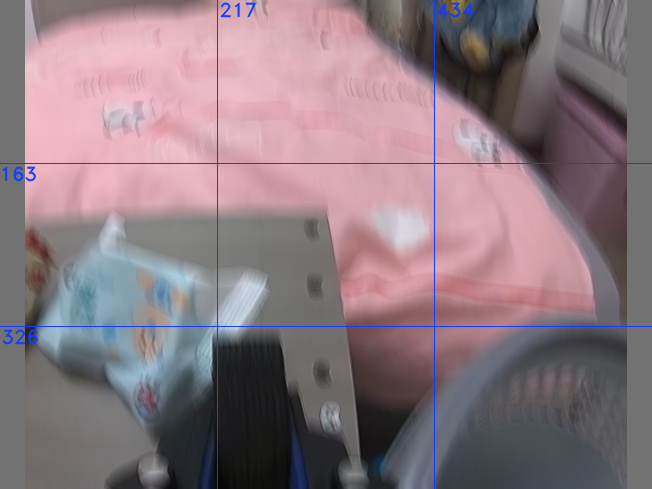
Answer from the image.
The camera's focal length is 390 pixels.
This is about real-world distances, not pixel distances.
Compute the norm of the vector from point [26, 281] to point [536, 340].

0.25 metres

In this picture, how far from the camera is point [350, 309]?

0.33 metres

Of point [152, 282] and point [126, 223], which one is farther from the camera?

point [126, 223]

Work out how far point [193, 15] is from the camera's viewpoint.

1.44 metres

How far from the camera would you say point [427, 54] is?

1.41 metres

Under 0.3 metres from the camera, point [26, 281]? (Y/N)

Y

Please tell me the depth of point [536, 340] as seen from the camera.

0.16 metres

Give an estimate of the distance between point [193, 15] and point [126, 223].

1.66 metres

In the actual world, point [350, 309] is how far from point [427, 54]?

1.43 metres

